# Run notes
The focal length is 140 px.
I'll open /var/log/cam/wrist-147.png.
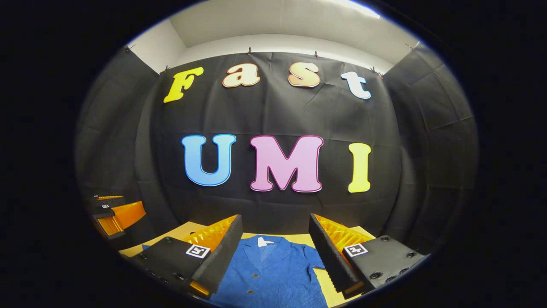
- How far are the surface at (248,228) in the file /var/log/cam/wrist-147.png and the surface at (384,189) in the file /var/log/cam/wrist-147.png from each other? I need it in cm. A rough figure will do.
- 92 centimeters
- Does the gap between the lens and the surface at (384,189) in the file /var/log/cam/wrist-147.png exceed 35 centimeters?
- yes
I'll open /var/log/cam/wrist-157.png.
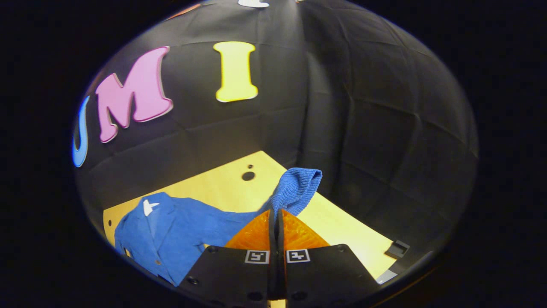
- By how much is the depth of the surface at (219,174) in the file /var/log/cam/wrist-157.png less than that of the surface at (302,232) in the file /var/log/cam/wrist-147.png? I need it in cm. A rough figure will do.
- 15 centimeters
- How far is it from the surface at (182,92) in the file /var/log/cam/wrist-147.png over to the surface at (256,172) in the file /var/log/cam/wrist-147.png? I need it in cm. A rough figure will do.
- 82 centimeters
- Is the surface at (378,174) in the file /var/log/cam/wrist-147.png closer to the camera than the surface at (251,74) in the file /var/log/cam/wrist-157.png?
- no
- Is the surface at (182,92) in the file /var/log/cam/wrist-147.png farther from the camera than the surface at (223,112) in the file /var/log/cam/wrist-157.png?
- yes
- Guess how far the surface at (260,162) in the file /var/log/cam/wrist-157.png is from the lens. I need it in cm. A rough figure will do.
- 61 centimeters
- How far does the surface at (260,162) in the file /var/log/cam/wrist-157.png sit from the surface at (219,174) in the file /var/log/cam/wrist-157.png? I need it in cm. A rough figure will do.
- 19 centimeters
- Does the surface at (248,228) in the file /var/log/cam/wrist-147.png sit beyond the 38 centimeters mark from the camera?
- yes
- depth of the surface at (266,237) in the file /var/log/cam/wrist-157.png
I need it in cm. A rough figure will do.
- 9 centimeters
